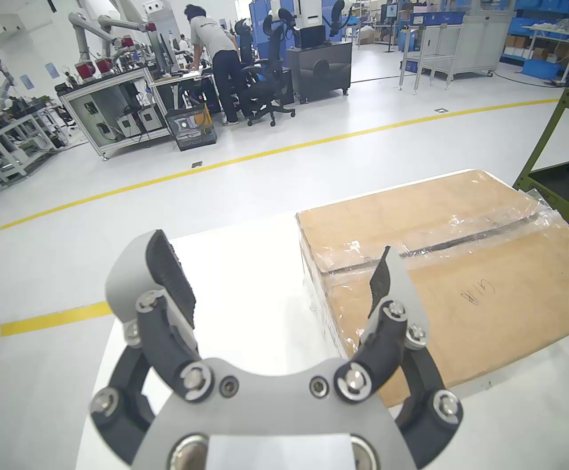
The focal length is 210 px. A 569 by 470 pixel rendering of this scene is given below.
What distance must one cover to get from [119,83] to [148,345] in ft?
11.605

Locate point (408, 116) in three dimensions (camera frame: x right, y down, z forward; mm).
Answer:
(1512, -1373, 2354)

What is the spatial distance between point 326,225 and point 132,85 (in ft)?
12.573

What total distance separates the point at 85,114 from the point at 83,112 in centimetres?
2.3

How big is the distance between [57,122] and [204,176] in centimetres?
437.6

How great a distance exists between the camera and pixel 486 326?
6.86 inches

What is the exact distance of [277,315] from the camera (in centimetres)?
38.7

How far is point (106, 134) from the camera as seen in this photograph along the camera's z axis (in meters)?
2.702

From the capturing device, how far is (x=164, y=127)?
2732mm

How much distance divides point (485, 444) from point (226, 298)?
1.430 feet

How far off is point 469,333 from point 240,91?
3039 mm

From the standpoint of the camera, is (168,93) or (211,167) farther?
(168,93)

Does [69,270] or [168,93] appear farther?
[168,93]

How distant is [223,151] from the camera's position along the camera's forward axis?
2.369 metres

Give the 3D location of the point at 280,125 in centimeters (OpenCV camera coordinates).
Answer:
(4.1, -139.5, 265.2)

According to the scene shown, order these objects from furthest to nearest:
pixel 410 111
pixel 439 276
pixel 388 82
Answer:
pixel 388 82, pixel 410 111, pixel 439 276

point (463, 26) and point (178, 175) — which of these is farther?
point (463, 26)

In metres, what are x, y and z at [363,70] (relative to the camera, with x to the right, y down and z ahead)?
(1.724, -3.313, 4.072)

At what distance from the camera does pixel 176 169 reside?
88.05 inches

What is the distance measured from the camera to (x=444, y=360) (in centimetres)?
16.4

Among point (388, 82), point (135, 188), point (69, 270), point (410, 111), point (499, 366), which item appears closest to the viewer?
point (499, 366)

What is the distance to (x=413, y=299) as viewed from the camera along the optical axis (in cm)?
9.0

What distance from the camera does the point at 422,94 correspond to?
280.7 centimetres
